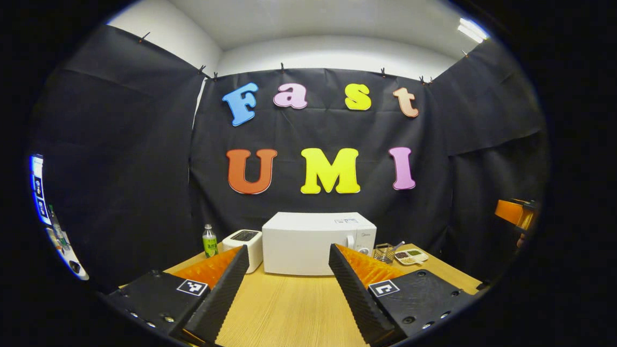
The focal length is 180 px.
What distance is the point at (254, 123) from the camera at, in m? 0.977 metres
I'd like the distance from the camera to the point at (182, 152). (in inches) 32.2 inches
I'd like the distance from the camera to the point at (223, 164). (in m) 0.929 metres
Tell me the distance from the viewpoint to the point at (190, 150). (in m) 0.891 metres
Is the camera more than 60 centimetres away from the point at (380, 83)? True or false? true
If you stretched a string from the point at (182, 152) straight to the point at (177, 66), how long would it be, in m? 0.692 metres
